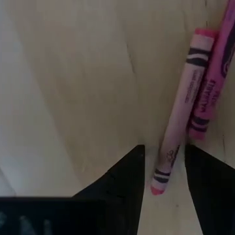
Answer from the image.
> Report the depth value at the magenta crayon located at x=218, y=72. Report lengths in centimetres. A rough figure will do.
It's about 9 cm away.
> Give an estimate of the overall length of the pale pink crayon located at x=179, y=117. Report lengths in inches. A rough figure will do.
It's 3 in long.
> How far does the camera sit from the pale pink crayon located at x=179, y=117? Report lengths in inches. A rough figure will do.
I'd estimate 4 in.
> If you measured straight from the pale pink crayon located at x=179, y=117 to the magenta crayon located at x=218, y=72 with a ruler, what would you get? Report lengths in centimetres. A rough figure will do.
About 3 cm.
